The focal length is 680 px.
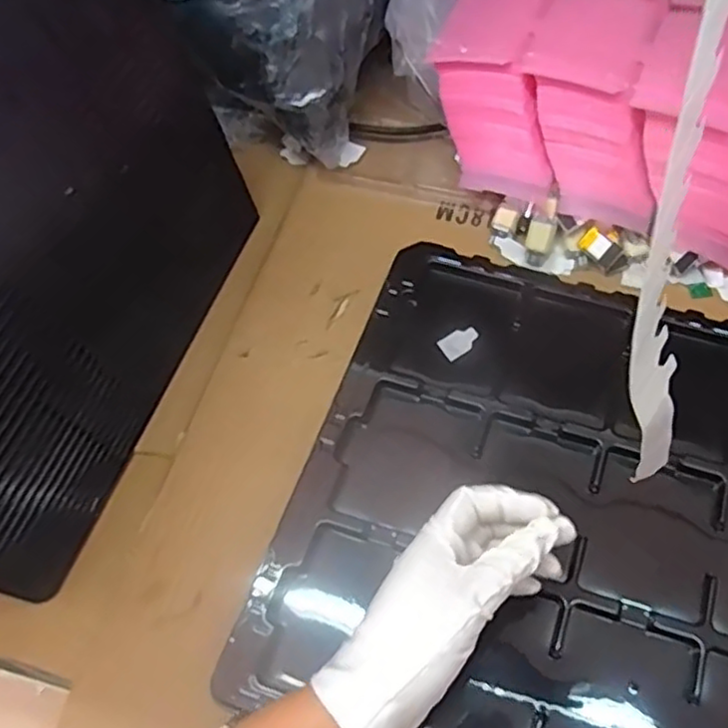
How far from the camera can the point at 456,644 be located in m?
0.317

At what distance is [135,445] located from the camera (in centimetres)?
52.0

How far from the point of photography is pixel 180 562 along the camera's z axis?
0.468m

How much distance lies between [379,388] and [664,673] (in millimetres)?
277

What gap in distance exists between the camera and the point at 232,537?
469 millimetres

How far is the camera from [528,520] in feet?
1.175

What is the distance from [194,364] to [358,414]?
0.137 metres

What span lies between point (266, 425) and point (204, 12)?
30.9 cm

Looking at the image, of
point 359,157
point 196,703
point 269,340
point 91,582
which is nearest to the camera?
point 196,703

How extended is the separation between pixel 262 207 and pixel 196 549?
28.5cm

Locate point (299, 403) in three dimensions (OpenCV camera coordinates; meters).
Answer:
(-0.043, 0.028, 0.502)

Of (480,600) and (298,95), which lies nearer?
(480,600)

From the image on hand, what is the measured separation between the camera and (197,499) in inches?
19.06

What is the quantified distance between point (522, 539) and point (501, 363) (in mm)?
171

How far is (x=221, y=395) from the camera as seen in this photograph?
0.514 meters

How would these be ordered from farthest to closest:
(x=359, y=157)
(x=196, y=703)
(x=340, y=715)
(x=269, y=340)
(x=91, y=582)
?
1. (x=359, y=157)
2. (x=269, y=340)
3. (x=91, y=582)
4. (x=196, y=703)
5. (x=340, y=715)

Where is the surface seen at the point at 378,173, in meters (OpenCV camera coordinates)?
(0.016, -0.165, 0.598)

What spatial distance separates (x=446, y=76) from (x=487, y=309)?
7.07 inches

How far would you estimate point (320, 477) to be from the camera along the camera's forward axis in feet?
1.516

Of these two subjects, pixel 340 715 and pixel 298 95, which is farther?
pixel 298 95

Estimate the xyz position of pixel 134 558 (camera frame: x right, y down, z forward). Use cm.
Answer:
(-14.5, 12.6, 47.7)

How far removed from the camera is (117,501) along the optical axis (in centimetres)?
50.7

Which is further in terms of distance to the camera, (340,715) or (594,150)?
(594,150)
